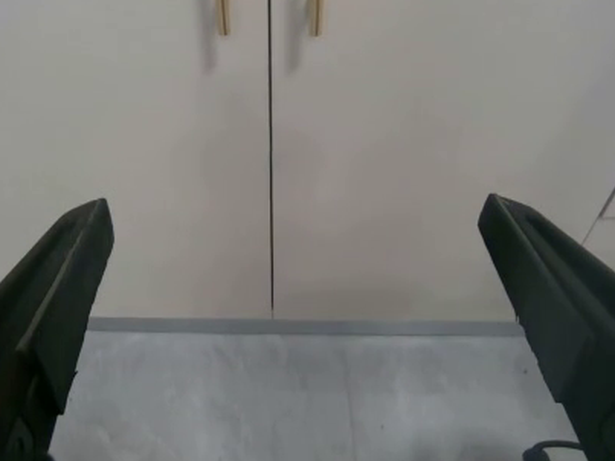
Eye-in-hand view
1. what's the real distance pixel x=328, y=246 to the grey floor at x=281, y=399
~29.4cm
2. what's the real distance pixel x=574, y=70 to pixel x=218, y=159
~37.4cm
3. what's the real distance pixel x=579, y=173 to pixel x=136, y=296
~60.9cm
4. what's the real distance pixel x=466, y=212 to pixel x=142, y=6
~43.6cm
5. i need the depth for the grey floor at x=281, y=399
~80.2cm
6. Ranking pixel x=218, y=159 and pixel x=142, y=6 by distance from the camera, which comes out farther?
Pixel x=218, y=159
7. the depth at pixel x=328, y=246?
~66.7cm
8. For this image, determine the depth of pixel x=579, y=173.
~60.7cm
